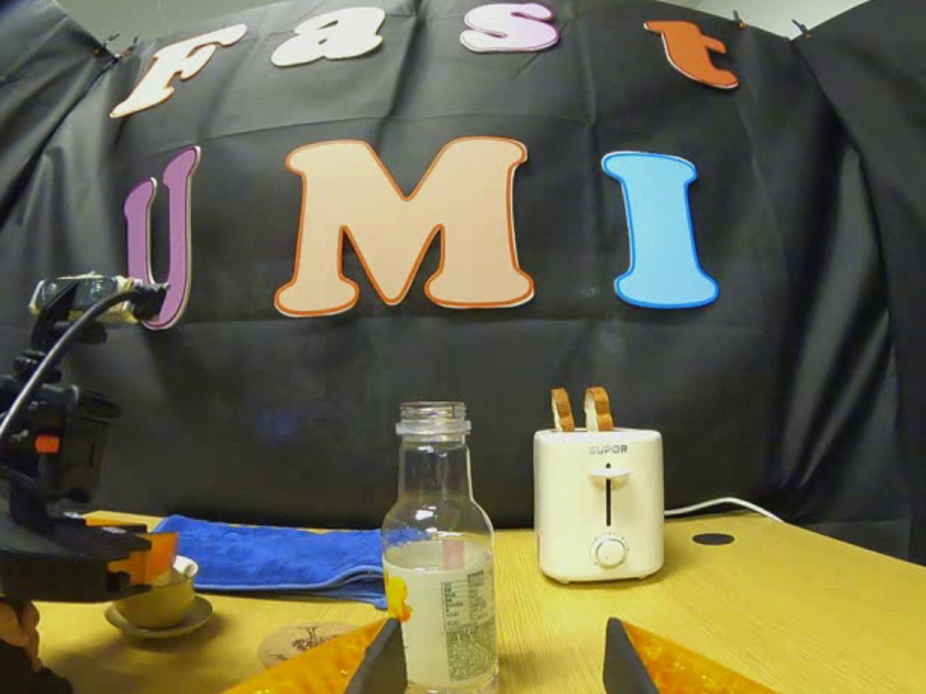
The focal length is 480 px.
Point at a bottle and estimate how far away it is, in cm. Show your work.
Pixel: (435, 532)
Edges: (383, 558), (491, 553)
Apparent size = √((491 − 383)² + (558 − 553)²) = 108 px
Real size ≈ 5.8 cm
Depth = focal length × real size ÷ apparent size = 480 × 5.8 ÷ 108 = 25.8 cm
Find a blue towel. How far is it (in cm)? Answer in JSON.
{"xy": [253, 559], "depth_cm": 42.5}
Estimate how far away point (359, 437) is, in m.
0.673
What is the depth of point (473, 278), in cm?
66.1
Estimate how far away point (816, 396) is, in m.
0.692
